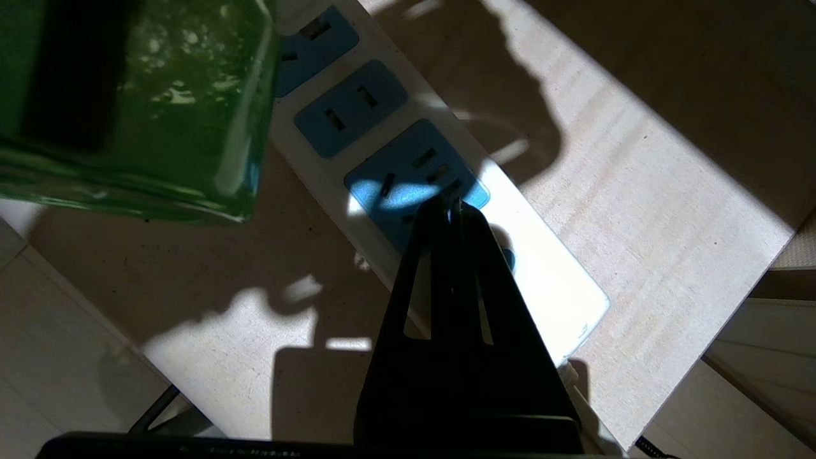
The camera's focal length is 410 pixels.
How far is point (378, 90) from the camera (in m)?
0.13
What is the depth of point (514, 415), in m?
0.07
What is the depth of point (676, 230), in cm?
15.7
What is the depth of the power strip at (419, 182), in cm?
12.9
